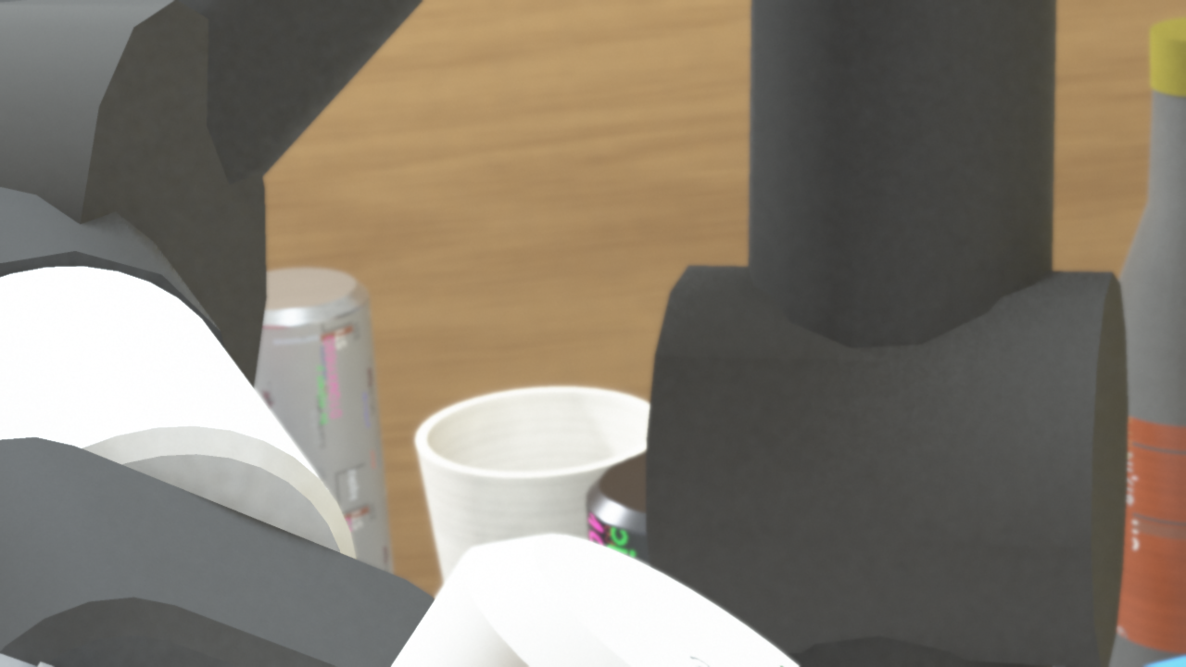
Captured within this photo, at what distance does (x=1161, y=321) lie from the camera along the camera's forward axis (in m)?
1.015

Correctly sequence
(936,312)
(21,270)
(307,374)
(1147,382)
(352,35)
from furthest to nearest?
(307,374), (1147,382), (936,312), (352,35), (21,270)

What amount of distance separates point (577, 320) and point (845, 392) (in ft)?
2.584

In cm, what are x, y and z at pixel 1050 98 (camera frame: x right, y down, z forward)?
(10.3, -5.3, 76.0)

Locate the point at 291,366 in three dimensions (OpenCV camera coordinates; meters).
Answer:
(-0.100, 0.011, 1.119)

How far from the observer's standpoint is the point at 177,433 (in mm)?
482

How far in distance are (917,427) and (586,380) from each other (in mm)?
804

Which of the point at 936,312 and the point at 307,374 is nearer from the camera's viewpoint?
the point at 936,312

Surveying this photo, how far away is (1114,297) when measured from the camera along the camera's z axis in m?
0.762

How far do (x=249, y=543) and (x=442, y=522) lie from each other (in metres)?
0.577

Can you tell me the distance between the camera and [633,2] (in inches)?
58.16

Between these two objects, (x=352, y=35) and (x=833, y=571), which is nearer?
(x=352, y=35)

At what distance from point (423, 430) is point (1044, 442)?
14.84 inches

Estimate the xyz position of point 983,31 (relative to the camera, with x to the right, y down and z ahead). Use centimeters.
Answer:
(8.6, -6.6, 73.9)

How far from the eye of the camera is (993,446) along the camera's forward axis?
0.725 metres

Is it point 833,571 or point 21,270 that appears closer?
point 21,270

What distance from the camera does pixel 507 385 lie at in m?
1.527

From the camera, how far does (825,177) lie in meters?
0.743

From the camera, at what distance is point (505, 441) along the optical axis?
1.097m

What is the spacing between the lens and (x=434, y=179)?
1.492 meters

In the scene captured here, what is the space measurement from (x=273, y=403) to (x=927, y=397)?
43.2cm

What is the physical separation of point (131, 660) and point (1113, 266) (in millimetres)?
1153

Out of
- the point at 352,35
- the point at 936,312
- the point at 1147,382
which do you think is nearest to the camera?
the point at 352,35
